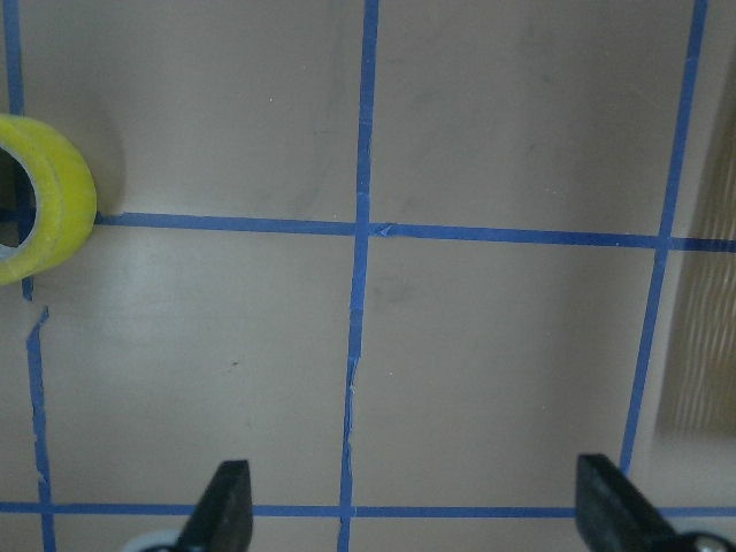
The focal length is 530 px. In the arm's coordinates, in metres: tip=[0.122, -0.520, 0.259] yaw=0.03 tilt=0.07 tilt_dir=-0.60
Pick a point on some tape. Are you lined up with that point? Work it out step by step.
Tape: at (58, 171)
Where the gripper would land: (369, 307)
Offset right in the picture ≈ -0.203 m
Offset up in the picture ≈ 0.104 m
Picture right, in the arm's axes = (cos(yaw), sin(yaw)) = (cos(0.03), sin(0.03)) = (1.000, 0.030)
Picture up, in the arm's axes = (-sin(yaw), cos(yaw)) = (-0.030, 1.000)
Move = offset right × picture right + offset up × picture up = -0.203 × (1.000, 0.030) + 0.104 × (-0.030, 1.000) = (-0.206, 0.098) m
New position = tip + move = (0.122, -0.520) + (-0.206, 0.098) = (-0.084, -0.422) m
Length of the move = √((-0.206)² + 0.098²) = 0.228 m
Lined up (within 0.02 m)? 0.228 ≥ 0.02, so no
